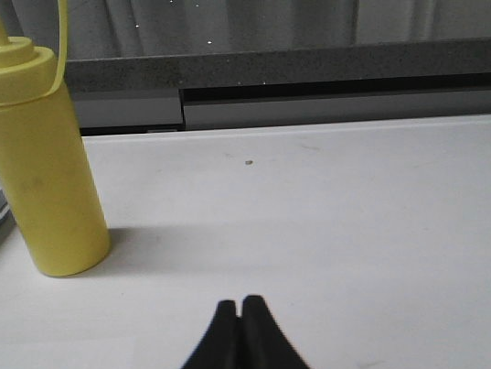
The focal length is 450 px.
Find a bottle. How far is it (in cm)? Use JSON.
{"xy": [20, 109], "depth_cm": 27.6}
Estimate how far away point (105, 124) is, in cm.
58.0
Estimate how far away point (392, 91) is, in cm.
56.3
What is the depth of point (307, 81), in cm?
52.6
